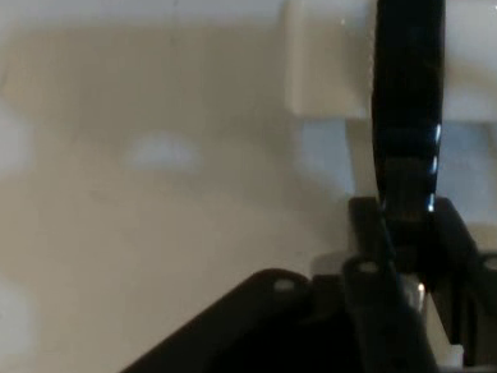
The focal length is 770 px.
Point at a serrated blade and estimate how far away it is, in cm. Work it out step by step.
Pixel: (409, 31)
Opposite edges: (376, 3), (443, 5)
Apparent size = sqrt((443 - 376)**2 + (5 - 3)**2) = 67 px
Physical size ~ 1.4 cm
Depth = focal length * physical size / apparent size = 770 * 1.4 / 67 = 16.1 cm
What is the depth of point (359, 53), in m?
0.20
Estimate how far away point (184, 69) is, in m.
0.21
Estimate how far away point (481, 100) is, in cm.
20.0
